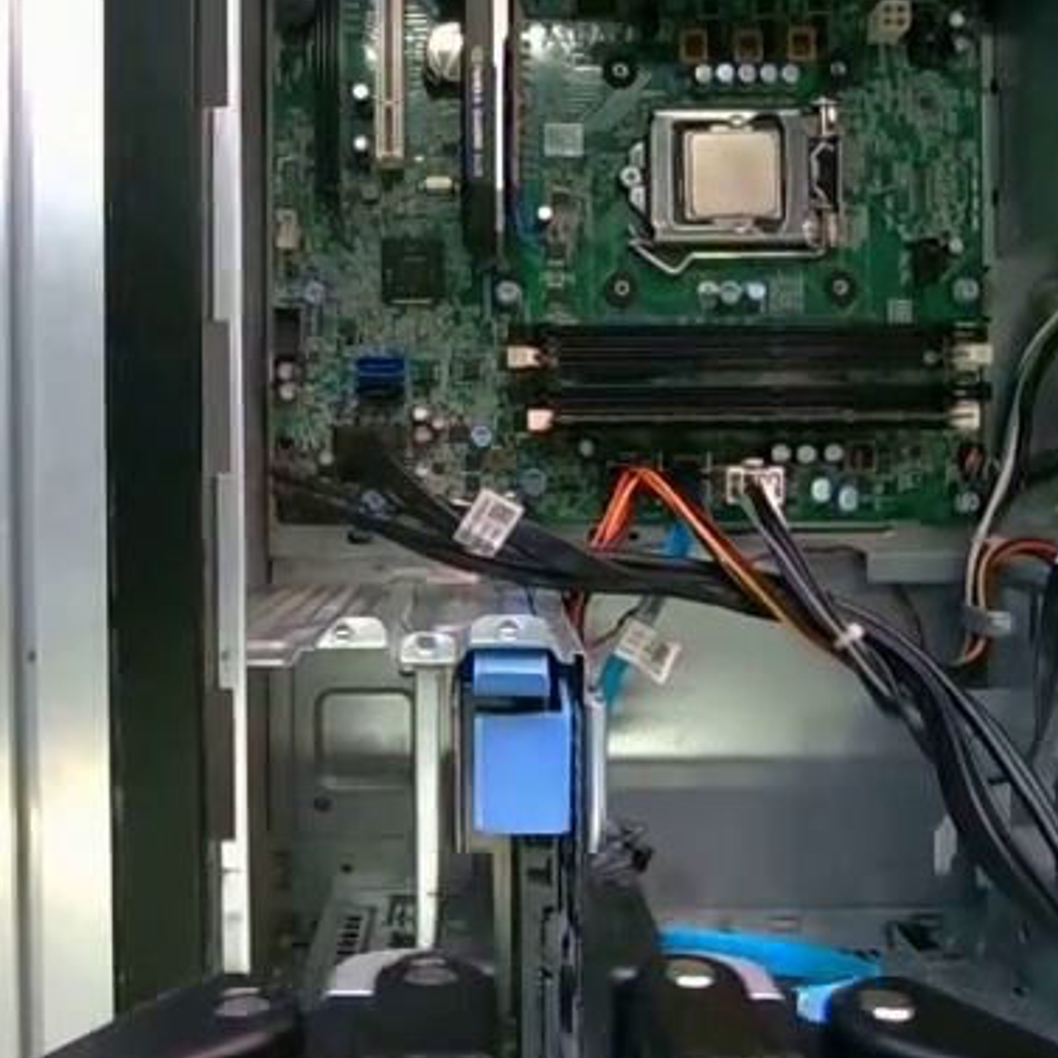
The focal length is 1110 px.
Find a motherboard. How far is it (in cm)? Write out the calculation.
Location: (630, 127)
Endpoints: (270, 171), (983, 171)
Size in the image = 983 − 270 = 713 px
Physical size ≈ 24.4 cm
Depth = focal length × physical size ÷ size in the image = 1110 × 24.4 ÷ 713 = 38.0 cm
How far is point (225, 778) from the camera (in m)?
0.229
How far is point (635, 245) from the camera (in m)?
0.376
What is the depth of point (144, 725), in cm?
22.3
